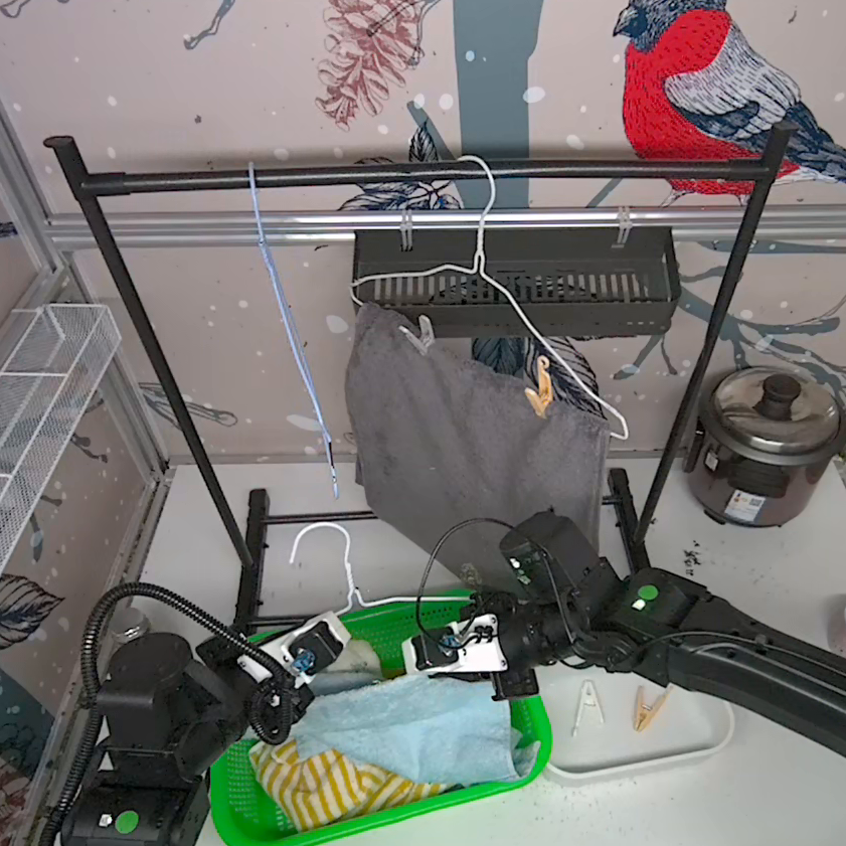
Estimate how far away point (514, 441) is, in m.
0.837
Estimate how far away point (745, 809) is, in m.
0.872
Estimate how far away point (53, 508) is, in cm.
101.5
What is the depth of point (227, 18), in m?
0.799
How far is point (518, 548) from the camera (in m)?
0.604
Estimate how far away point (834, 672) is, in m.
0.497
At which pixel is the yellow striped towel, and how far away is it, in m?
(312, 786), 0.818 m
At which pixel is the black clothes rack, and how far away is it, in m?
(757, 162), 0.666 m
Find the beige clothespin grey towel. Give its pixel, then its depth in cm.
(426, 339), 81.8 cm
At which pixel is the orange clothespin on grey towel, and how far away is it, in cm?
(540, 399), 75.5 cm
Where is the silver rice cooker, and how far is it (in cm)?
(768, 436), 100.5 cm
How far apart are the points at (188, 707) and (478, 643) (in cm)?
23.7
